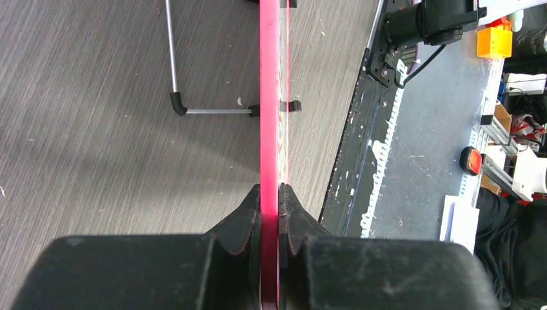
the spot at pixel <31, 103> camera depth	0.239 m
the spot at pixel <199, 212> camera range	0.331 m
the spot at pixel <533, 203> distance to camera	1.043 m
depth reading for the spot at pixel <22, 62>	0.234 m
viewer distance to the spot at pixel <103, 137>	0.271 m
